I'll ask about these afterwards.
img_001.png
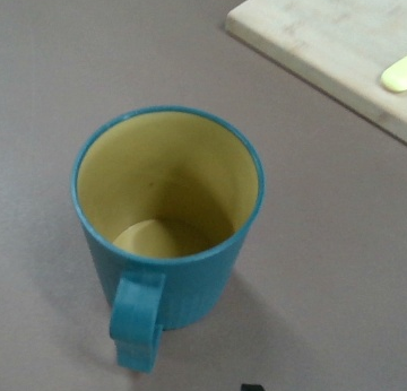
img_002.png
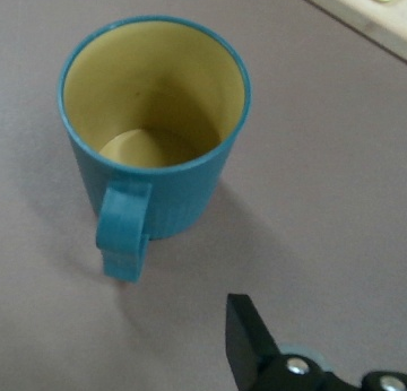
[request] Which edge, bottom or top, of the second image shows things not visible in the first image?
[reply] bottom
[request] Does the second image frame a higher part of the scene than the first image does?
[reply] no
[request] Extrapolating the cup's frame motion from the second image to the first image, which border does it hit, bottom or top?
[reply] bottom
